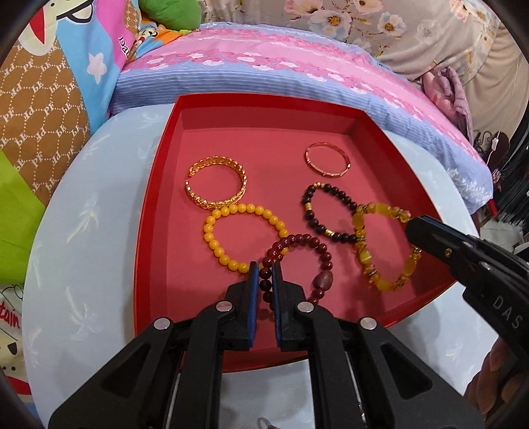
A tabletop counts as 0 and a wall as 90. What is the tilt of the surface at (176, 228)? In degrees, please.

1 degree

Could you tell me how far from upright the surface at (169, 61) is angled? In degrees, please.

88 degrees

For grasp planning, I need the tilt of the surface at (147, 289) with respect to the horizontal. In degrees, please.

89 degrees

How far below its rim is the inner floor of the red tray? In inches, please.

2 inches

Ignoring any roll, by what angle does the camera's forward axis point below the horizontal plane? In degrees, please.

57 degrees

